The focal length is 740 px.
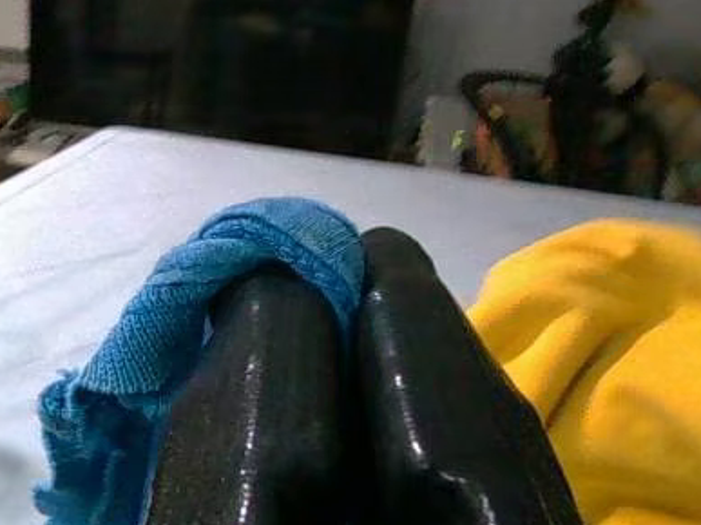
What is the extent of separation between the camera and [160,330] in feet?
0.28

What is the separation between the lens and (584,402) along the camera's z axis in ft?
0.96

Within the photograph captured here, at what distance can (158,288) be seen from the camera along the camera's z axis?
85 mm

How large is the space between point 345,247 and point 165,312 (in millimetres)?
22

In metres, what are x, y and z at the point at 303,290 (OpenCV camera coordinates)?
(-0.005, 0.003, 0.080)

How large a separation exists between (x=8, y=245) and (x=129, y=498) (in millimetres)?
449

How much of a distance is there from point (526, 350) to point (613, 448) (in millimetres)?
49

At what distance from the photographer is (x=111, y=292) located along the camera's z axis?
0.45m

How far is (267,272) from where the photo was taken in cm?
8.2

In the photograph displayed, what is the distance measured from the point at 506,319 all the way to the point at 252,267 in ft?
0.80

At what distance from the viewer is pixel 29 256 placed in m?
0.48

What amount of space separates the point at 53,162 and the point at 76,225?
0.667 feet

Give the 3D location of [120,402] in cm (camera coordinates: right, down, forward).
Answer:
(-2.8, 1.7, 8.9)

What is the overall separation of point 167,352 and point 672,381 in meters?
0.24

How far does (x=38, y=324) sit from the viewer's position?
15.56 inches

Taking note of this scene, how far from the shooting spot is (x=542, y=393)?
0.30 m

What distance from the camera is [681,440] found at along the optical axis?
0.890 ft

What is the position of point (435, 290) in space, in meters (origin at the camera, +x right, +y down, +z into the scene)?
(0.009, 0.003, 0.082)
